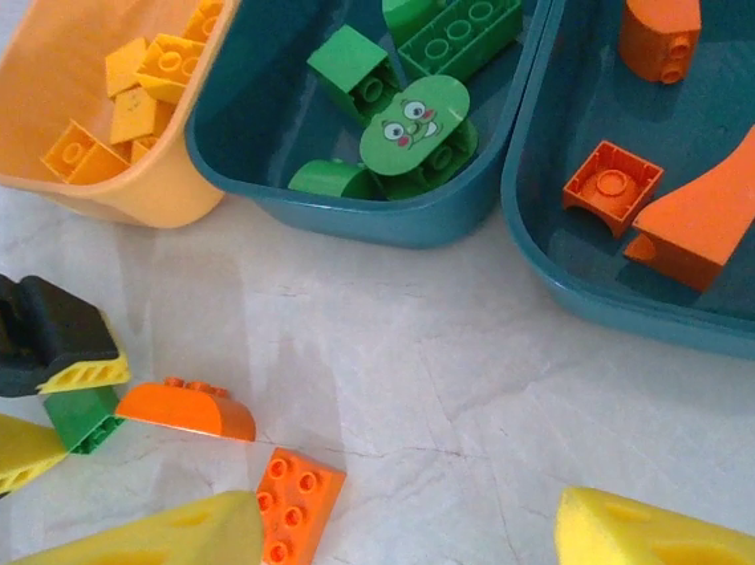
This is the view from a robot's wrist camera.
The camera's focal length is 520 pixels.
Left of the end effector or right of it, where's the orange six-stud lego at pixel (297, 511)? Left.
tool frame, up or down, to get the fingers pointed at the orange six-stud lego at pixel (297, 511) Shift down.
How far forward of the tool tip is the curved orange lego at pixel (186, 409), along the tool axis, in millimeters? 136 mm or so.
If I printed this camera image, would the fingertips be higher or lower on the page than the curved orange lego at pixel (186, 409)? The fingertips are lower in the camera image.
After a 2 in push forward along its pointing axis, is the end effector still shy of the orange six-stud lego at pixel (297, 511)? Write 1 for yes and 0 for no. 1
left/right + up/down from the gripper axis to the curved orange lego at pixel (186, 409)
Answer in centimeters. It's 10.4 cm to the left and 7.6 cm down.
